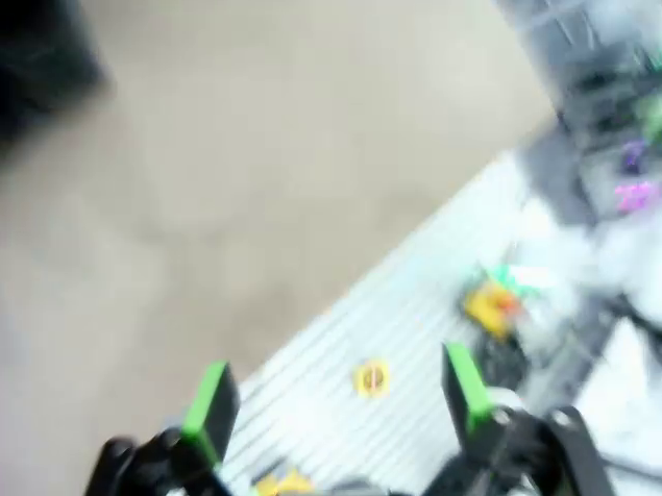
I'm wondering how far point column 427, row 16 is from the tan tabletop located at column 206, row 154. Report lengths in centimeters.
About 42 centimeters.
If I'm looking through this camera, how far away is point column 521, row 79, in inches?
About 24 inches.
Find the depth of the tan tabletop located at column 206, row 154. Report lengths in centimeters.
About 39 centimeters.
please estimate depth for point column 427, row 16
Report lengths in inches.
About 21 inches.
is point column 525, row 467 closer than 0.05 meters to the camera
Nope.
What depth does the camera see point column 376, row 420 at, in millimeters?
About 616 millimeters.
